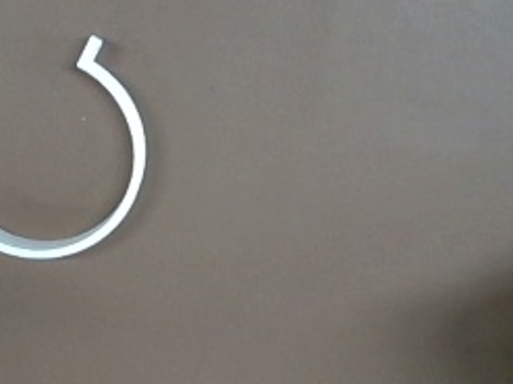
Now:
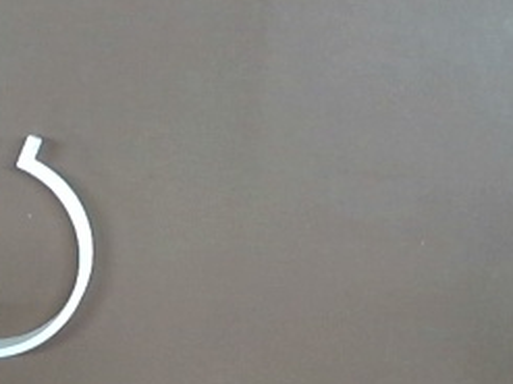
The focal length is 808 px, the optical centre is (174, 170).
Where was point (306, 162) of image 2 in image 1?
[370, 87]
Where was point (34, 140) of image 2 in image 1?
[95, 41]
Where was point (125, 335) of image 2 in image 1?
[171, 246]
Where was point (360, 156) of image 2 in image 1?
[426, 86]
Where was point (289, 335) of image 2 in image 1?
[335, 260]
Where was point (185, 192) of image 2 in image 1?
[245, 107]
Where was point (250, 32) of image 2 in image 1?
out of view
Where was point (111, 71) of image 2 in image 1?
out of view
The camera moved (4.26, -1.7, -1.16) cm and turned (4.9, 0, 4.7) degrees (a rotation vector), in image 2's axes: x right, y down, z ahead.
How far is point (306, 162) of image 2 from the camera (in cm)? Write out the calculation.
Same point in image 1: (370, 87)
Lens distortion: small
Corrected for the turn = (370, 87) rotated by (-4.9, 0, -4.7) degrees = (364, 141)
Parallax in x = 364 − 306 = 58 px
Pixels from centre = 364 − 174 = 190 px
Depth = (focal length × move right − pixels from centre × move ahead) / parallax = (808 × 4.26 − 190 × (-1.16)) / 58 = (3442.08 − (-220.4)) / 58 = 3662.48 / 58 = 63.1 cm
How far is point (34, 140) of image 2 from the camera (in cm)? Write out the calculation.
Same point in image 1: (95, 41)
Lens distortion: small
Corrected for the turn = (95, 41) rotated by (-4.9, 0, -4.7) degrees = (88, 118)
Parallax in x = 88 − 34 = 54 px
Pixels from centre = 88 − 174 = -86 px
Depth = (focal length × move right − pixels from centre × move ahead) / parallax = (808 × 4.26 − (-86) × (-1.16)) / 54 = (3442.08 − 99.76) / 54 = 3342.32 / 54 = 61.9 cm
